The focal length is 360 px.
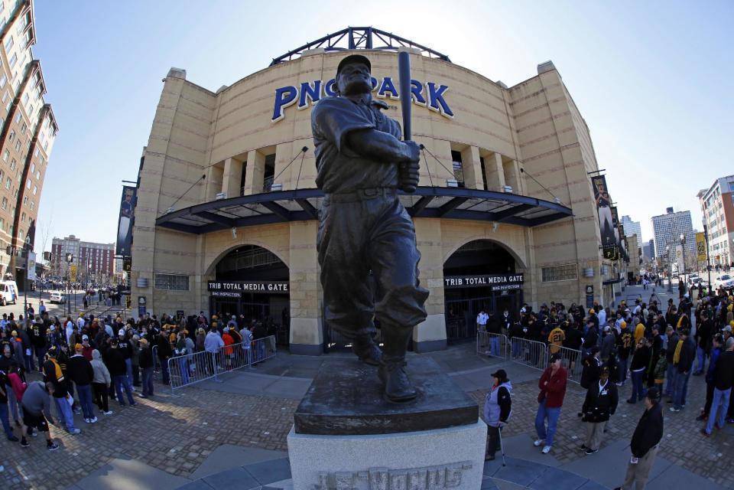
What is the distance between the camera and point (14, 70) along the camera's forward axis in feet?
151

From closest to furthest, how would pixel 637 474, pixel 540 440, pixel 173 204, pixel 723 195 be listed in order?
pixel 637 474, pixel 540 440, pixel 173 204, pixel 723 195

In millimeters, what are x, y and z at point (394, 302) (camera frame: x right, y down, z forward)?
(249, 508, 3201)

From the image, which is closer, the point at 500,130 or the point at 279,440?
the point at 279,440

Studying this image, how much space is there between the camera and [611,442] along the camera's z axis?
6.35 meters

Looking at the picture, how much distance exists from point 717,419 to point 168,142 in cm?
2332

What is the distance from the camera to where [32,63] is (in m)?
50.9

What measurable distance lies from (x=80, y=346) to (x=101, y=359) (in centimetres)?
175

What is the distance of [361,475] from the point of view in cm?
282

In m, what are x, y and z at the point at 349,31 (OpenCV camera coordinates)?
(-1.12, -13.82, 23.30)

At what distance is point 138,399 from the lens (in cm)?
934

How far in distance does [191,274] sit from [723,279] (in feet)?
183

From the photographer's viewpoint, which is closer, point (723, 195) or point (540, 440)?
point (540, 440)

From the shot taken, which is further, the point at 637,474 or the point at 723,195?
the point at 723,195

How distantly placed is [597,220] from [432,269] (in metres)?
10.0

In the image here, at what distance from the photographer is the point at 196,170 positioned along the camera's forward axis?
66.7 ft

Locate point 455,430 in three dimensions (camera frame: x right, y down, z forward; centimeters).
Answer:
(72, 150, 291)

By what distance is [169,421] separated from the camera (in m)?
7.73

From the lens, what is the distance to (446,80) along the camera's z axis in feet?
61.0

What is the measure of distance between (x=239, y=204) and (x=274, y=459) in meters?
11.0

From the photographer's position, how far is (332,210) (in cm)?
361

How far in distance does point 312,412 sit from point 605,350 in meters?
9.49

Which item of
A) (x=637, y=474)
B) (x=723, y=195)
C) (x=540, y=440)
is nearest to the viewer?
(x=637, y=474)
